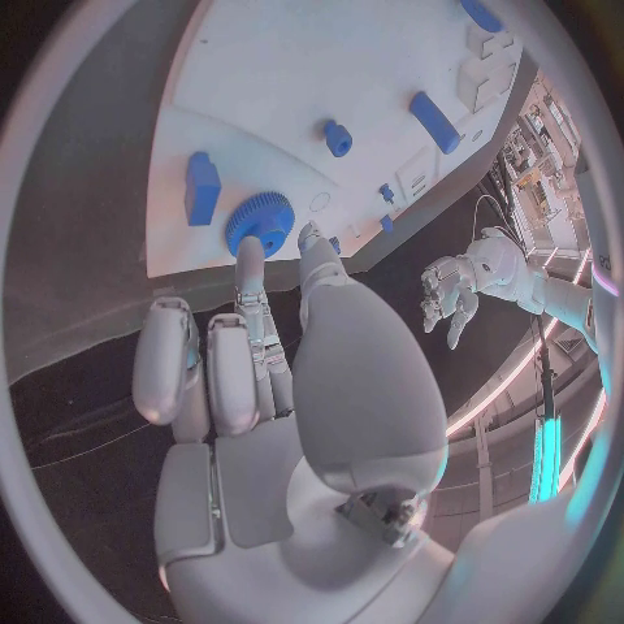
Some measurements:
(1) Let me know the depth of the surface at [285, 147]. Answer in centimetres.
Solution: Around 8.0 cm.
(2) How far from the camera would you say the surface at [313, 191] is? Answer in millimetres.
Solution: Around 146 mm.
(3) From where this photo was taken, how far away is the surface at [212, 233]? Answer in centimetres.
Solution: Around 12.1 cm.
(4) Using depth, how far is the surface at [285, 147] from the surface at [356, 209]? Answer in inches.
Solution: Around 6.3 in.
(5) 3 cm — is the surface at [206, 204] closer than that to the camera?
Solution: No.
